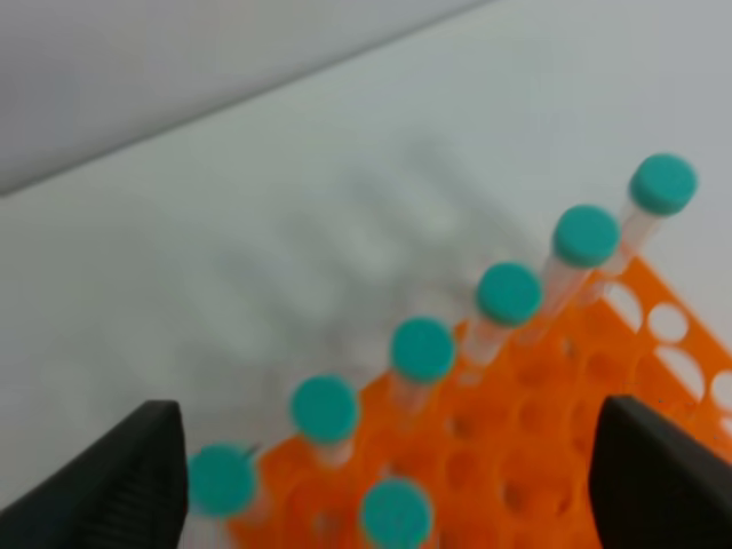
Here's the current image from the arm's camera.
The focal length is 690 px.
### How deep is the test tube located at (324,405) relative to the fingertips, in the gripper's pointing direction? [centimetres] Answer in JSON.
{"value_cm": 8.2}

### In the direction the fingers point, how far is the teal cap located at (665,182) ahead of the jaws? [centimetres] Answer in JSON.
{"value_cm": 14.6}

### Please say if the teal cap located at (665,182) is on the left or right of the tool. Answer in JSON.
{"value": "right"}

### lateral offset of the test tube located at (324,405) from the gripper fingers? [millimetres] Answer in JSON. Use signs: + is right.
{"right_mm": -18}

